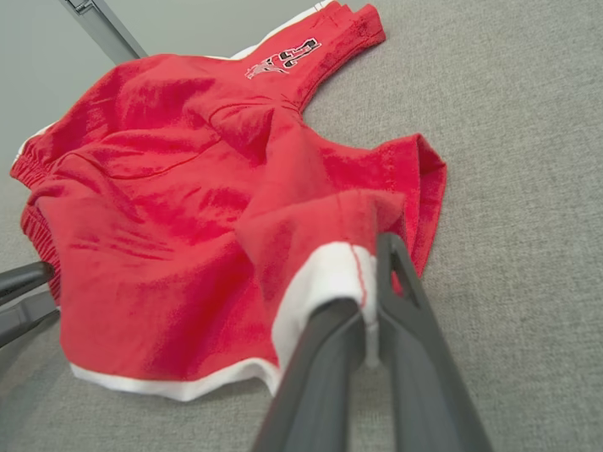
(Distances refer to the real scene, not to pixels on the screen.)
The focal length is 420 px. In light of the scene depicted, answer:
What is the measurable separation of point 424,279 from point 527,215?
0.043 metres

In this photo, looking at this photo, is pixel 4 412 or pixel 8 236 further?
pixel 8 236

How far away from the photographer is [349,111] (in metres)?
0.227

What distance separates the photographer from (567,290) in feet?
0.397

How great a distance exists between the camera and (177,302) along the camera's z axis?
162mm

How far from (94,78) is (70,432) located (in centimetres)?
76.4

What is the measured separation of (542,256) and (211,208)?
14.9cm

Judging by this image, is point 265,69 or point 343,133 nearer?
point 343,133

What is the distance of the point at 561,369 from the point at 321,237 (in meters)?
0.083

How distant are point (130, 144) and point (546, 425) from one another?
277 mm

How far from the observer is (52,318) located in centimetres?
24.0

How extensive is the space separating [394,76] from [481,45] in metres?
0.049

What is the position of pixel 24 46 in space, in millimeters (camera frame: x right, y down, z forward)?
(-483, -317, 773)

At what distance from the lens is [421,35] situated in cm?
24.6

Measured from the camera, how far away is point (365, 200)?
0.319ft

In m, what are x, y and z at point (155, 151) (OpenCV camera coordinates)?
(-0.093, -0.048, 0.280)

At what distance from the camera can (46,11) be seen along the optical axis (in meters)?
0.719

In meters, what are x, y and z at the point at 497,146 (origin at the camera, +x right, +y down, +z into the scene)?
(0.081, -0.033, 0.164)

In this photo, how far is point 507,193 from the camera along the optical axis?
14.9 cm

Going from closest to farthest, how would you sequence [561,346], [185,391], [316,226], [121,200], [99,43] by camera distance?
[316,226] → [561,346] → [185,391] → [121,200] → [99,43]

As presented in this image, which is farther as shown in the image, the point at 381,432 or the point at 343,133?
the point at 343,133

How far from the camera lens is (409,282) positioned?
0.082m

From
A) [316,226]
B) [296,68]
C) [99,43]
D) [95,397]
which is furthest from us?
[99,43]
